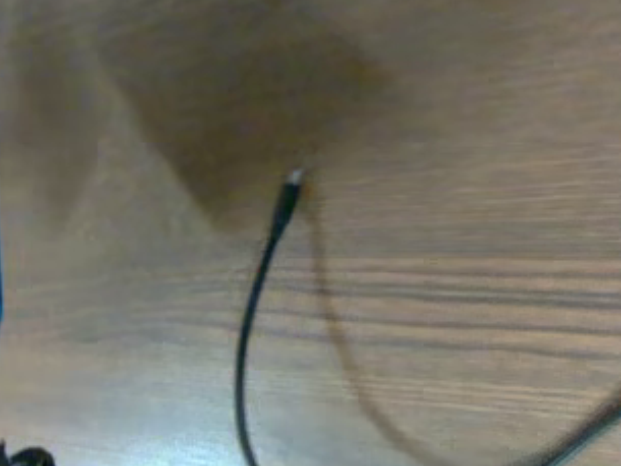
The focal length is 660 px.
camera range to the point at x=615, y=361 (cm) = 23.1
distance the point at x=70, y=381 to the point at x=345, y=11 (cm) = 26.9
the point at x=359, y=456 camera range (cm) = 29.1
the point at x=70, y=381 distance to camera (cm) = 40.4
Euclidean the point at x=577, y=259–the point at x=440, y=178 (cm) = 6.4
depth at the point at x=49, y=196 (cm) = 41.5
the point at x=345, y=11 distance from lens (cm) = 29.6
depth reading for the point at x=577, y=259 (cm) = 23.9
